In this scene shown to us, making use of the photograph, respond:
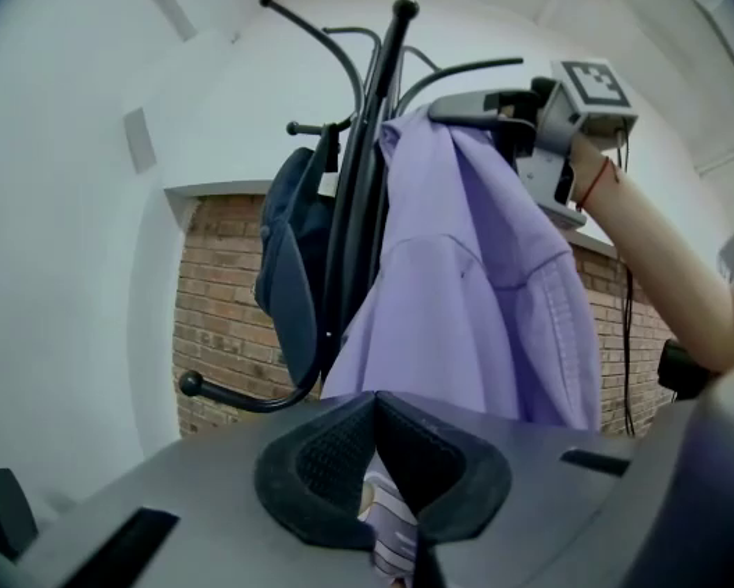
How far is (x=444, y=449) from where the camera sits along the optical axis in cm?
6.2

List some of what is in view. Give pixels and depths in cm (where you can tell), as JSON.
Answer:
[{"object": "rack", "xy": [374, 175], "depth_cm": 19.6}, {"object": "shirt", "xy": [478, 300]}, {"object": "dark blue garment", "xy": [285, 273], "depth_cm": 16.5}]

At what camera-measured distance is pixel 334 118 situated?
0.481m

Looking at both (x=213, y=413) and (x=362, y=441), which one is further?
(x=213, y=413)

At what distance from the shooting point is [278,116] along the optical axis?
0.489 meters

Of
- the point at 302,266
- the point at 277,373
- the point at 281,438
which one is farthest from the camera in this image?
the point at 277,373

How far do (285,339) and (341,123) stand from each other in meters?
0.264

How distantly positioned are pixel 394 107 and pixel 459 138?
9.9cm

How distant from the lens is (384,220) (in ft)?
0.654

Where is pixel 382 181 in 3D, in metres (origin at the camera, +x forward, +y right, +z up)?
(0.196, 0.016, 0.114)

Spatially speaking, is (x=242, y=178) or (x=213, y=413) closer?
(x=242, y=178)

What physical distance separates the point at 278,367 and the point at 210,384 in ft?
1.744

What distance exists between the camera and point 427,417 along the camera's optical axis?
0.079m

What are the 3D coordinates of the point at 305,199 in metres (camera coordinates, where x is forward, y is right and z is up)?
(0.193, -0.061, 0.094)

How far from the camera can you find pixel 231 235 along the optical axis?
656mm

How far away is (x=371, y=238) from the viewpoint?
0.647 ft

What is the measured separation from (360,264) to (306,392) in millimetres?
130

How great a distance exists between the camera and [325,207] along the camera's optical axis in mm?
218
